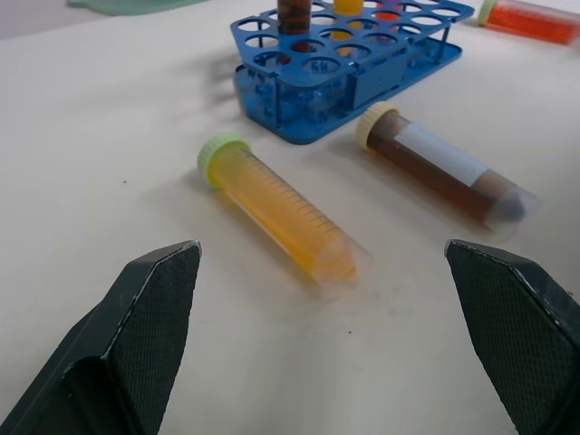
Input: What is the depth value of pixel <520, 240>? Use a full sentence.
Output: Pixel <520, 240> lies at roughly 0.204 metres from the camera.
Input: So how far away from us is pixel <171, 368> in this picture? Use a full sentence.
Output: Along the camera's viewing axis, pixel <171, 368> is 0.079 metres out.
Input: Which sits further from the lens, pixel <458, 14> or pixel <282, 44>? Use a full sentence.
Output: Checking pixel <282, 44> against pixel <458, 14>, the farther from the camera turns out to be pixel <458, 14>.
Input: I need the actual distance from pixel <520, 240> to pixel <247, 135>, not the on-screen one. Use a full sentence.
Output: Pixel <247, 135> lies at a distance from pixel <520, 240> of about 0.196 metres.
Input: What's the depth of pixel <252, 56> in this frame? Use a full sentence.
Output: The estimated depth of pixel <252, 56> from the camera is 0.261 metres.
